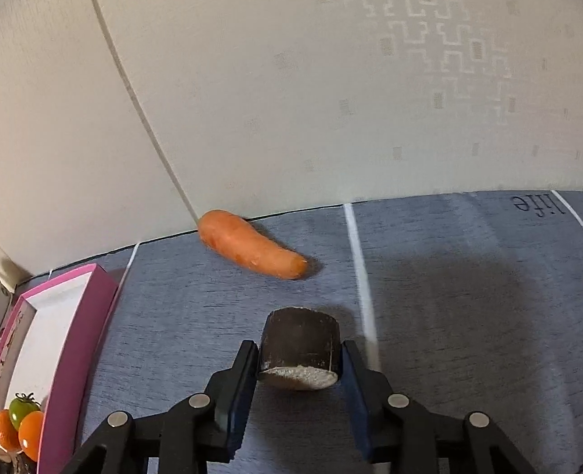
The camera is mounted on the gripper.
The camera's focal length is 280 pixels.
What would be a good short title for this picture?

Gripper around a dark rounded object

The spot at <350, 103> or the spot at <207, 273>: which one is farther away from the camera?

the spot at <207, 273>

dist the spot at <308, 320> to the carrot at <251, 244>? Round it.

approx. 7 cm

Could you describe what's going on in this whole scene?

A black two-fingered gripper has its fingers on either side of a dark, rounded object with a paler underside, over a dark blue-grey surface. An orange, carrot-like item lies just beyond it, near a pale wall. At the lower left, part of a pink and white container is visible with some small colourful round items inside.

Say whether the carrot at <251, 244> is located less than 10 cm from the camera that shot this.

no

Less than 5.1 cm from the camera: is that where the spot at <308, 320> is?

no

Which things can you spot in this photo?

A black gripper, a dark rounded object, an orange carrot-like item, and a pink and white container with small round items in it.

